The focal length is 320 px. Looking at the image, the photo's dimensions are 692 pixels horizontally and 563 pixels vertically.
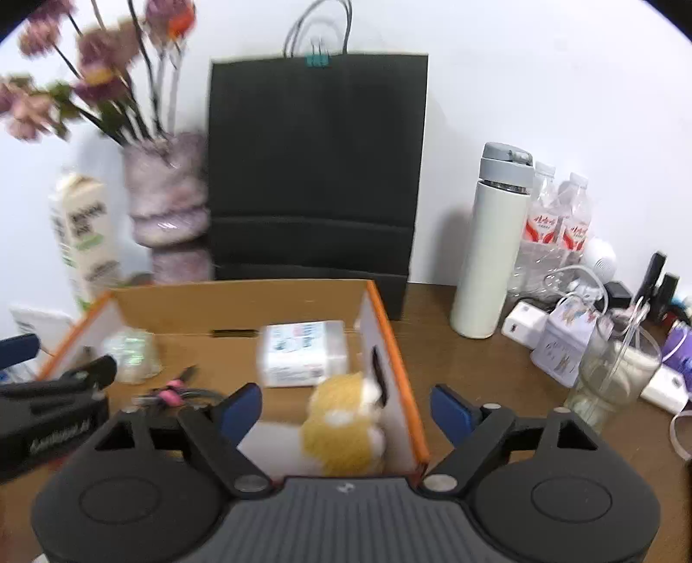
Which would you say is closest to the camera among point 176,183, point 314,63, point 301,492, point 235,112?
point 301,492

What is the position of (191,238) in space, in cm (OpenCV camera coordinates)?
(-21.0, -10.0, 39.0)

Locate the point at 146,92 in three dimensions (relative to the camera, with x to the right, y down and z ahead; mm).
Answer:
(-253, -276, 273)

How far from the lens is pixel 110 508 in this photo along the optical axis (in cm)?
3.8

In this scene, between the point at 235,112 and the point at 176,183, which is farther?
the point at 176,183

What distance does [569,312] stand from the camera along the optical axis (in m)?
0.333

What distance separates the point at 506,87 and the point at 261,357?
473 millimetres

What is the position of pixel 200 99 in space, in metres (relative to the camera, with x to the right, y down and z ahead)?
(-0.214, -0.310, 0.357)

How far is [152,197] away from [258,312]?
207 millimetres

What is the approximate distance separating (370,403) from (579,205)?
0.434m

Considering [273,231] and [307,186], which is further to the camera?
[273,231]

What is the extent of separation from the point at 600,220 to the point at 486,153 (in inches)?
12.52

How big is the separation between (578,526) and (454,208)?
46.9 cm

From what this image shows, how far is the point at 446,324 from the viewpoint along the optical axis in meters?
0.415

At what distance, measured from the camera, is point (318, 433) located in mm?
202

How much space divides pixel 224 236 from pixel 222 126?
0.451 feet

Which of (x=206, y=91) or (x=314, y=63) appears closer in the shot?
(x=314, y=63)

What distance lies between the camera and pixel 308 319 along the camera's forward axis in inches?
14.53

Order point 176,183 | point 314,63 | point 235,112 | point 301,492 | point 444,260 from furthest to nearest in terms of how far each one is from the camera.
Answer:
point 444,260
point 176,183
point 235,112
point 314,63
point 301,492

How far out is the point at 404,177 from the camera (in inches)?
12.55

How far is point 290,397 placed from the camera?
0.292 meters

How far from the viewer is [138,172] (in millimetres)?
314

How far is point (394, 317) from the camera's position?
1.363 feet
